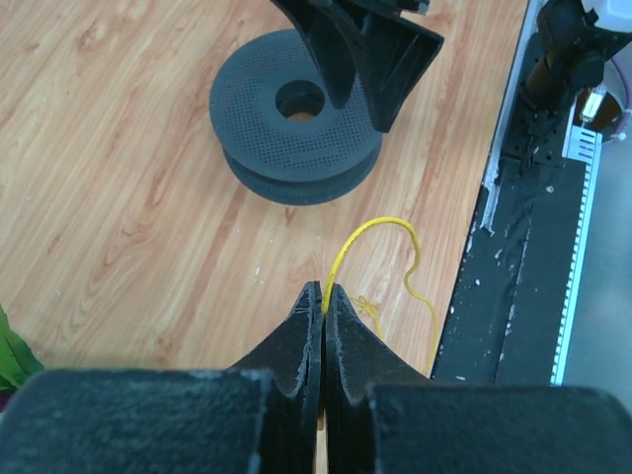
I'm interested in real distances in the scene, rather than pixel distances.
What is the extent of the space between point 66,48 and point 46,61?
0.031m

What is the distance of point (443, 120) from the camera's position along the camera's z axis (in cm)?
54.1

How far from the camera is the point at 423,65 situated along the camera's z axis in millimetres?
311

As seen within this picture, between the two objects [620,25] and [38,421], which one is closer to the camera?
[38,421]

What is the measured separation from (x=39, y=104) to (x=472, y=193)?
55.7 centimetres

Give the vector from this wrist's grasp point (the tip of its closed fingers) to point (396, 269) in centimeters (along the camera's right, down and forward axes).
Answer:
(8.8, 1.7, 32.9)

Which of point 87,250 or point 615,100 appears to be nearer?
point 87,250

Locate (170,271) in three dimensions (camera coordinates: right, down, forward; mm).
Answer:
(-162, 38, 480)

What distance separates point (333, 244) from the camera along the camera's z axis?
1.601 ft

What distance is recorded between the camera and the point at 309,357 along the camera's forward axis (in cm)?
8.6

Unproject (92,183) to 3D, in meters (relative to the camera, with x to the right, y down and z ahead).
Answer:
(-0.267, -0.064, 0.515)

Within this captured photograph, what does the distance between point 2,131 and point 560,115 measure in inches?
27.48

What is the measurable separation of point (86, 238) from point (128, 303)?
0.095 meters

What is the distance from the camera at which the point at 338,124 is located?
461 mm

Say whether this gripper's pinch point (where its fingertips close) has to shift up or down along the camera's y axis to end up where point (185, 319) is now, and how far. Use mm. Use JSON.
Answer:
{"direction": "down", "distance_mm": 70}

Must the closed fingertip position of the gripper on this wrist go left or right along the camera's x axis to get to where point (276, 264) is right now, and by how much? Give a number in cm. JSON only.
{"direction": "left", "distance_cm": 4.7}

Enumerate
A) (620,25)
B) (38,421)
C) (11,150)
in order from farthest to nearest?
1. (11,150)
2. (620,25)
3. (38,421)

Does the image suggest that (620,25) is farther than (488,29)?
No

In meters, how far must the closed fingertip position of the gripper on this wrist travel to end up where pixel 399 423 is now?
0.118

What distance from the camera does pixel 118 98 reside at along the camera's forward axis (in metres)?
0.554

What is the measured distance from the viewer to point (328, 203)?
1.655 ft

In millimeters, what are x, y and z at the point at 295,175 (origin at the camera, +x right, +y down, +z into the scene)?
(-20, -63, 442)

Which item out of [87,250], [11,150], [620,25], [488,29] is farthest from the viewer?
[488,29]

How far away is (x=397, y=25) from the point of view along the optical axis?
11.14 inches

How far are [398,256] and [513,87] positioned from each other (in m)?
0.285

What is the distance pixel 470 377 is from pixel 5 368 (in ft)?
1.386

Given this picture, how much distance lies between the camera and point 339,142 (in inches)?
17.85
